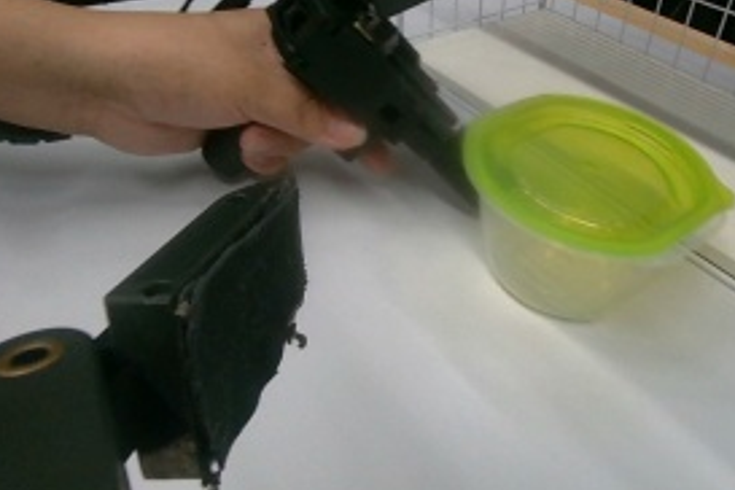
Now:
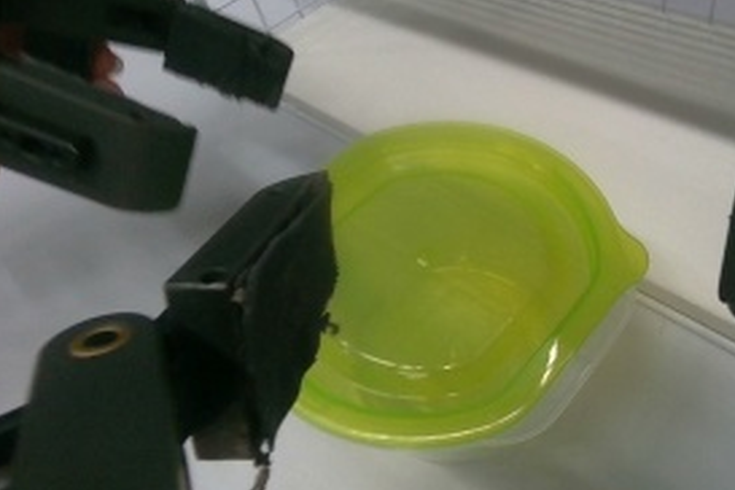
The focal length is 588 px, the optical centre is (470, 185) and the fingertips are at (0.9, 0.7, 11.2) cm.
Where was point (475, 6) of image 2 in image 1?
[590, 58]
